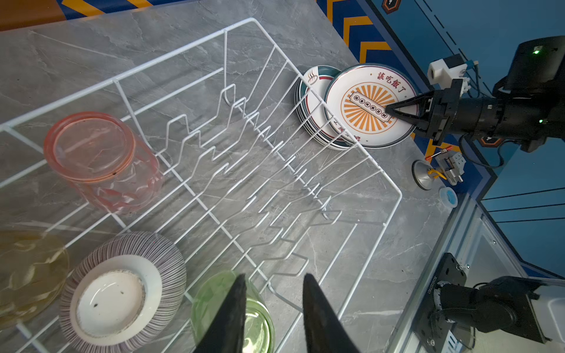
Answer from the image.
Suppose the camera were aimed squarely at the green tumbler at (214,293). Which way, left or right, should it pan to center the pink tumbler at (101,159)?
left
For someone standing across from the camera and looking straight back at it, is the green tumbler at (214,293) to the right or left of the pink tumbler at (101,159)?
left
